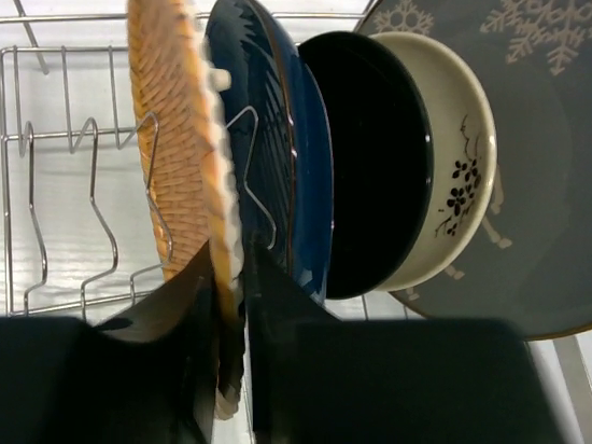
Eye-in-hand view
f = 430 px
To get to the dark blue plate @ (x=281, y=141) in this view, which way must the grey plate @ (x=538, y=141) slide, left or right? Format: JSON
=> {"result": "left"}
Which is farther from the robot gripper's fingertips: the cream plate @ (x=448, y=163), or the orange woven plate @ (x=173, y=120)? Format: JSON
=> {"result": "cream plate"}
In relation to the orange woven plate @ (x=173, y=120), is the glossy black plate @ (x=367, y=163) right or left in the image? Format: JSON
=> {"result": "right"}
